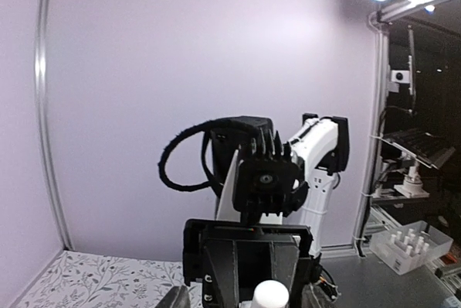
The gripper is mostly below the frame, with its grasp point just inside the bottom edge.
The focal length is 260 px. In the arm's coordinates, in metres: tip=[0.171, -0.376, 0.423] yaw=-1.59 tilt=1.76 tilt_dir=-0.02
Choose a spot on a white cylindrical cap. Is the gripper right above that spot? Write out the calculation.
White cylindrical cap: at (270, 299)
Spot straight below the gripper: below the picture
Offset right in the picture: about 0.012 m
Offset up in the picture: about 0.010 m
Picture right, in the arm's axes = (cos(yaw), sin(yaw)) = (cos(-1.59), sin(-1.59)) = (-0.019, -1.000)
Picture up, in the arm's axes = (-sin(yaw), cos(yaw)) = (1.000, -0.019)
Move = offset right * picture right + offset up * picture up = 0.012 * (-0.019, -1.000) + 0.010 * (1.000, -0.019) = (0.010, -0.012) m
Target = tip + move = (0.171, -0.376) + (0.010, -0.012) = (0.181, -0.388) m
Length of the move = sqrt(0.010^2 + (-0.012)^2) = 0.016 m
Lined up (within 0.02 m)? 0.016 < 0.02, so yes
